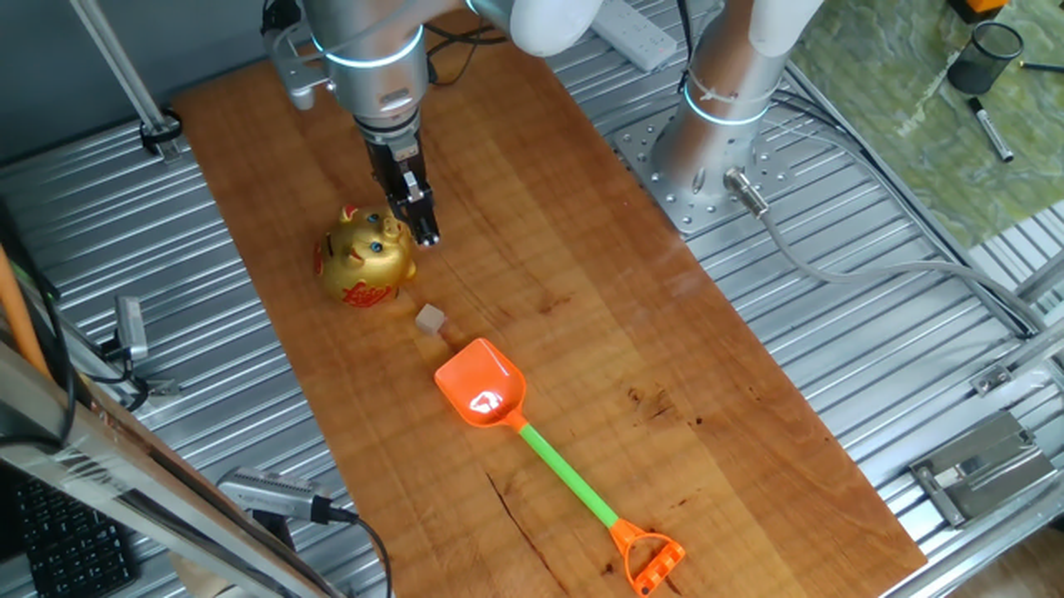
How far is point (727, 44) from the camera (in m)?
0.978
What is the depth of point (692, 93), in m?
1.086
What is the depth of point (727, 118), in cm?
107.3
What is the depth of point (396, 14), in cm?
65.2
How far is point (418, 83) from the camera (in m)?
0.739
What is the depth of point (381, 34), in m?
0.659
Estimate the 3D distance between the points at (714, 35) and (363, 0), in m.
0.536
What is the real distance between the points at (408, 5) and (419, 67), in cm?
7.7
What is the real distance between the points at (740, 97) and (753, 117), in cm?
5.7
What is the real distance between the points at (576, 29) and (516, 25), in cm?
5.9
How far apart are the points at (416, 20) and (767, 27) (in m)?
0.454
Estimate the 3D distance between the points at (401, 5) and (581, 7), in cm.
15.2
